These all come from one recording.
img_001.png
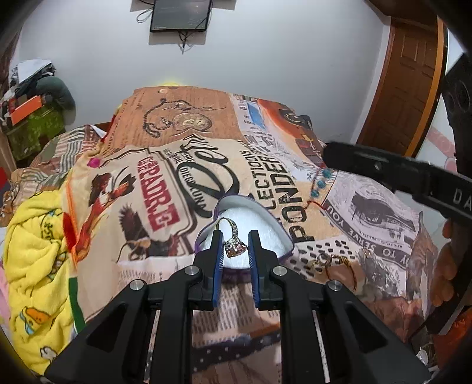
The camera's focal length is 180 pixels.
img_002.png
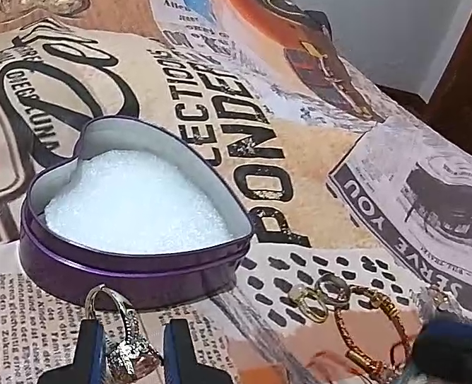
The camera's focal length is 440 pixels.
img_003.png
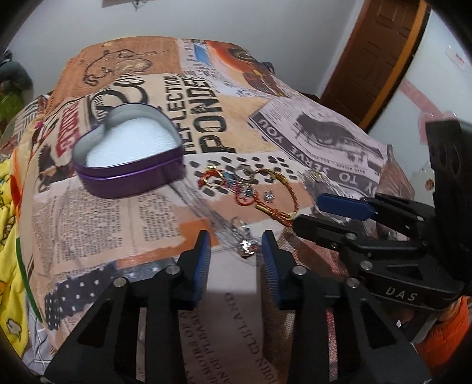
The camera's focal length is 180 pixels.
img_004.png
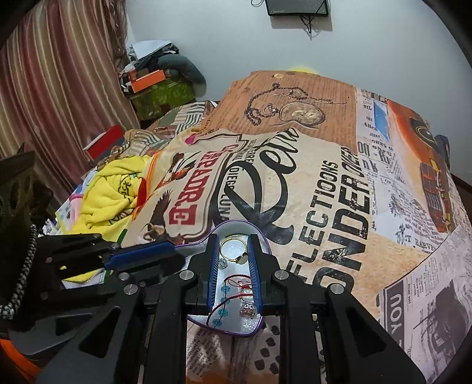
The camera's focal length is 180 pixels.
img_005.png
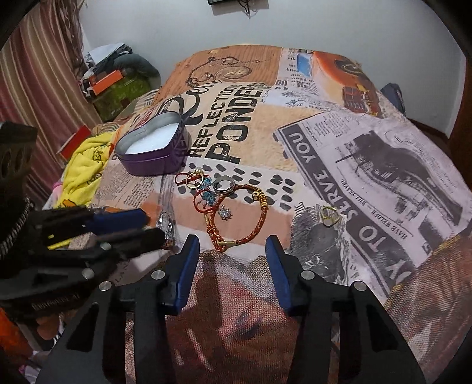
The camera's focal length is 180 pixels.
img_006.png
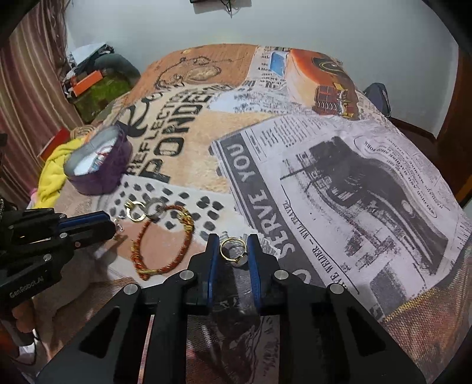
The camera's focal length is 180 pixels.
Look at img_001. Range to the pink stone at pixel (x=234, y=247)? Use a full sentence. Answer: The camera sees the pink stone at pixel (x=234, y=247) at a depth of 12.4 centimeters.
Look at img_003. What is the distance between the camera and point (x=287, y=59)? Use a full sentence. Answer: Seen from the camera, point (x=287, y=59) lies at a depth of 139.8 centimeters.
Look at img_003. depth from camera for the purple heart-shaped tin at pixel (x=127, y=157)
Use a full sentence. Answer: The purple heart-shaped tin at pixel (x=127, y=157) lies at roughly 12.9 centimeters from the camera.
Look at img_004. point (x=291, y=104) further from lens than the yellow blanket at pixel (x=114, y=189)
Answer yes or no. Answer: Yes
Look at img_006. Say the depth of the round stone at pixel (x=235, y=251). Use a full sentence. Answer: From where the picture was taken, the round stone at pixel (x=235, y=251) is about 13.4 centimeters away.
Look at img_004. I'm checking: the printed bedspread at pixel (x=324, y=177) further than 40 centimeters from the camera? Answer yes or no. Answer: No
